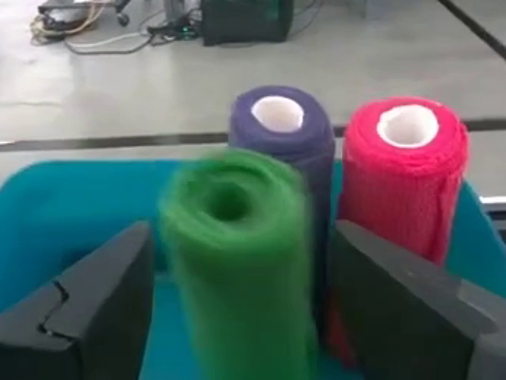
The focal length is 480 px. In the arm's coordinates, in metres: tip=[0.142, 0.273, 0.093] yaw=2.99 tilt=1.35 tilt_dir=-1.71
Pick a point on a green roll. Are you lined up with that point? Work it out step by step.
Green roll: pixel (233, 212)
Where the gripper would land if it went straight down: (248, 239)
Gap right in the picture ≈ -0.004 m
Gap up in the picture ≈ -0.005 m (measured in the arm's xy plane; from this camera angle, the point appears above the landing spot)
Picture right, in the arm's axes = (cos(yaw), sin(yaw)) = (cos(2.99), sin(2.99)) = (-0.989, 0.151)
Picture up, in the arm's axes = (-sin(yaw), cos(yaw)) = (-0.151, -0.989)
Move = gap right × picture right + gap up × picture up = -0.004 × (-0.989, 0.151) + (-0.005) × (-0.151, -0.989) = (0.005, 0.004) m
Goal = tip + move = (0.142, 0.273) + (0.005, 0.004) = (0.147, 0.277) m
Length of the move = √(0.005² + 0.004²) = 0.006 m
Lined up (within 0.02 m)? 0.006 < 0.02, so yes
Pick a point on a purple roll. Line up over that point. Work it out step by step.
Purple roll: pixel (281, 124)
Where the gripper would land if it went straight down: (248, 239)
Gap right in the picture ≈ 0.014 m
Gap up in the picture ≈ 0.051 m
Picture right, in the arm's axes = (cos(yaw), sin(yaw)) = (cos(2.99), sin(2.99)) = (-0.989, 0.151)
Picture up, in the arm's axes = (-sin(yaw), cos(yaw)) = (-0.151, -0.989)
Move = gap right × picture right + gap up × picture up = 0.014 × (-0.989, 0.151) + 0.051 × (-0.151, -0.989) = (-0.022, -0.048) m
Goal = tip + move = (0.142, 0.273) + (-0.022, -0.048) = (0.120, 0.225) m
Length of the move = √((-0.022)² + (-0.048)²) = 0.053 m
Already lined up (within 0.02 m)? 0.053 ≥ 0.02, so no
